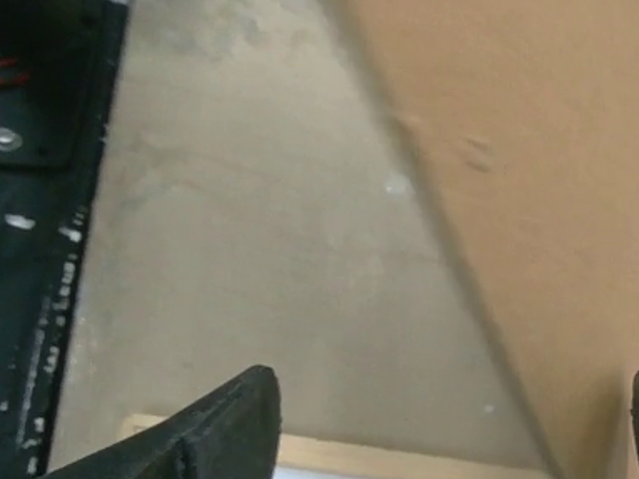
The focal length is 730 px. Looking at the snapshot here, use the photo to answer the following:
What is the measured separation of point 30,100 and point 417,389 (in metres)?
0.291

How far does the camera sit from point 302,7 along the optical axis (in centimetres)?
52.7

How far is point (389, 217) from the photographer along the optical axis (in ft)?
1.485

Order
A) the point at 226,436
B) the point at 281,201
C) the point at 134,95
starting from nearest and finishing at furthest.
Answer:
1. the point at 226,436
2. the point at 281,201
3. the point at 134,95

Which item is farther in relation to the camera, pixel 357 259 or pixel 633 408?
pixel 357 259

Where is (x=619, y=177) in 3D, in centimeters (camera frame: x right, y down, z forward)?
(6.3, -1.3, 14.5)

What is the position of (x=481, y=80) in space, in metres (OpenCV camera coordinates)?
(0.022, -0.022, 0.099)

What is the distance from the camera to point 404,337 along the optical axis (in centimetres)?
41.7

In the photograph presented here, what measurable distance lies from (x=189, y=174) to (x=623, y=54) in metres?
0.347

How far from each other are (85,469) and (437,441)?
1.047 ft

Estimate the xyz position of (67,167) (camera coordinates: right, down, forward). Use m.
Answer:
(-0.145, -0.041, 0.470)

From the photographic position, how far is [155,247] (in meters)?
0.450

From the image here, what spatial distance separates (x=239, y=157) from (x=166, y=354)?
5.19 inches

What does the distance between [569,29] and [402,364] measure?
30.3cm

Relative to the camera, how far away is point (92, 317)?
432mm

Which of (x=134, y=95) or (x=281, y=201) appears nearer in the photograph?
(x=281, y=201)

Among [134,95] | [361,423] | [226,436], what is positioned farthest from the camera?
[134,95]

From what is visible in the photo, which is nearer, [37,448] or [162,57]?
[37,448]

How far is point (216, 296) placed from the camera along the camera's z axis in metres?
0.434

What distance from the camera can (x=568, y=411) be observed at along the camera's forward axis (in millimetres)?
114

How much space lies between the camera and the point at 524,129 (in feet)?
0.358

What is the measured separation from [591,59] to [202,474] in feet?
0.337

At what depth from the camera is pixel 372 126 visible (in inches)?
19.02
